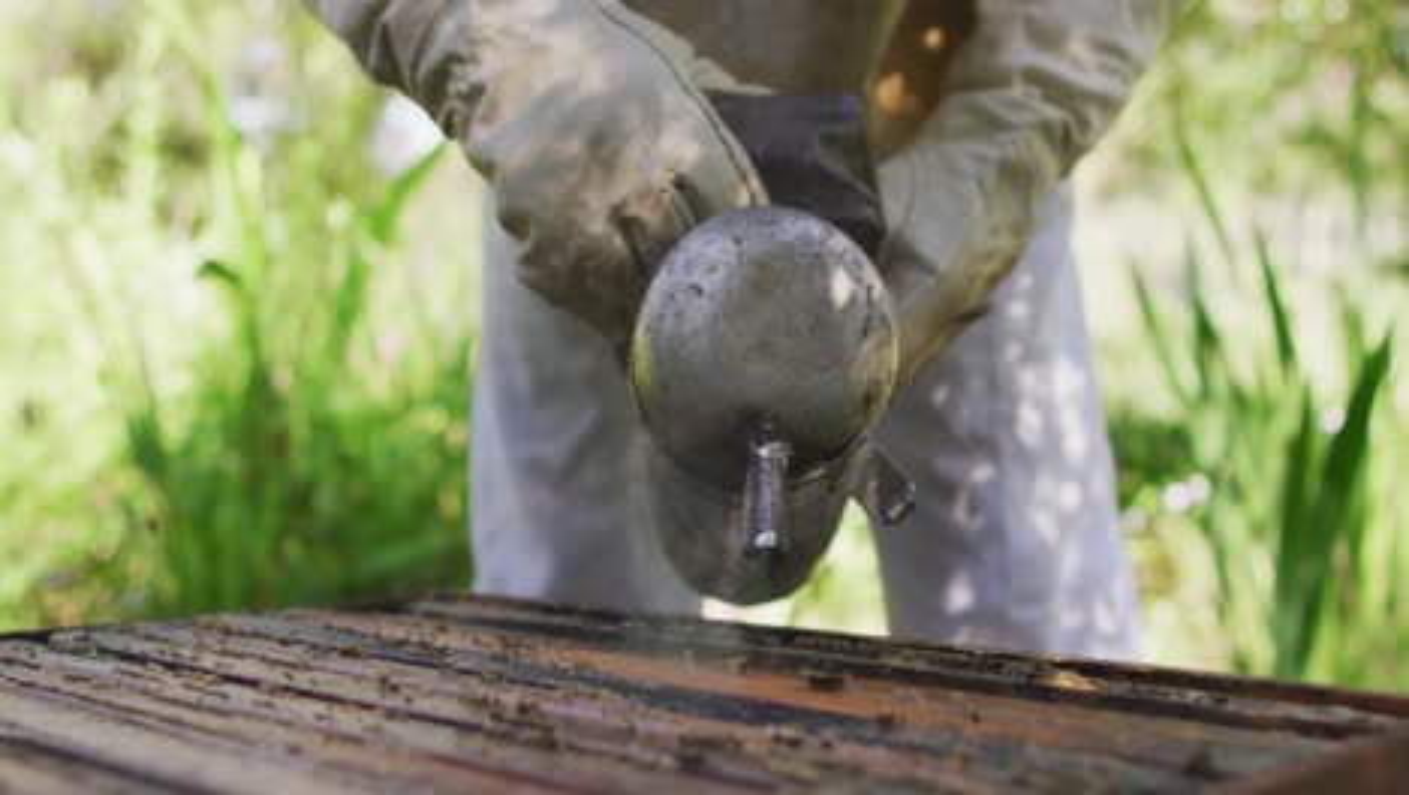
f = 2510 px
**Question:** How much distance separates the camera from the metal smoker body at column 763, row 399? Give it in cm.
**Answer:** Approx. 106 cm

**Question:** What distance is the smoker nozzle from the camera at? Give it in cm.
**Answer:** Approx. 106 cm

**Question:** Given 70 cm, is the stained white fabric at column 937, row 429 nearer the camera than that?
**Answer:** No

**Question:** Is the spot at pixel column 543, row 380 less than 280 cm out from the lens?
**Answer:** Yes

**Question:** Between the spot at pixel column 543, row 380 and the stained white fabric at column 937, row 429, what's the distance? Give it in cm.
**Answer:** Approx. 22 cm

